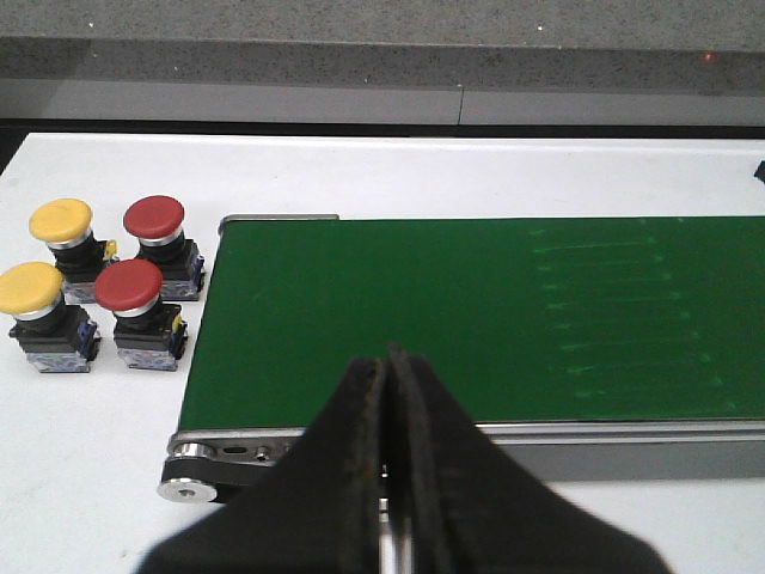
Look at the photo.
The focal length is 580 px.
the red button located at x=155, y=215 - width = 3.7 cm.
